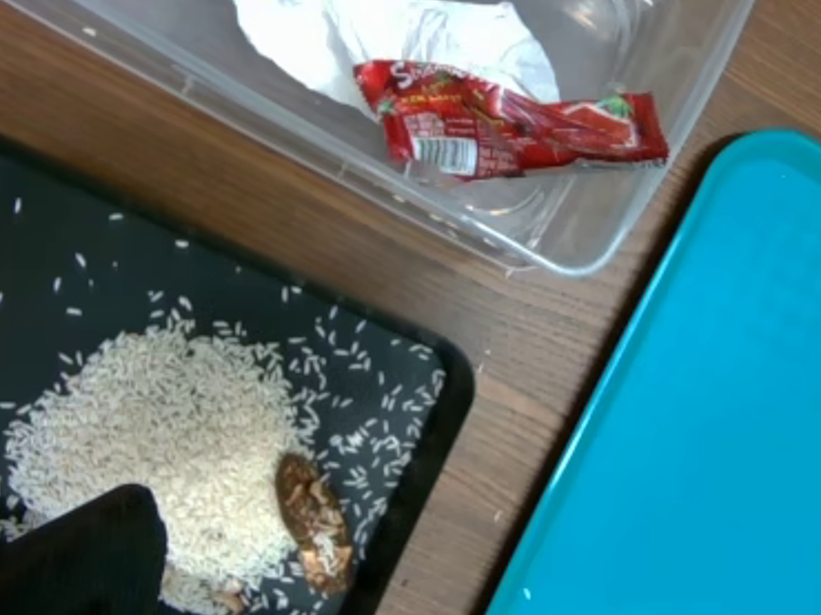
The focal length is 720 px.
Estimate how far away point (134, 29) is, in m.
0.324
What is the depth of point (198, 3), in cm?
35.3
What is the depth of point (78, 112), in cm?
34.4
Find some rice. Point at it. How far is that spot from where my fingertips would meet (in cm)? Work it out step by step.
Where the fingertips would meet: pixel (503, 526), depth ≈ 9.5 cm
Rice: pixel (169, 420), depth ≈ 34.8 cm
Forward = object depth − fingertip depth = 34.8 − 9.5 = 25.3 cm
Right of the fingertips ≈ -16.5 cm
Down from the fingertips ≈ 3.9 cm
Distance = √(forward² + right² + down²) = √(25.3² + (-16.5)² + 3.9²) = 30.5 cm
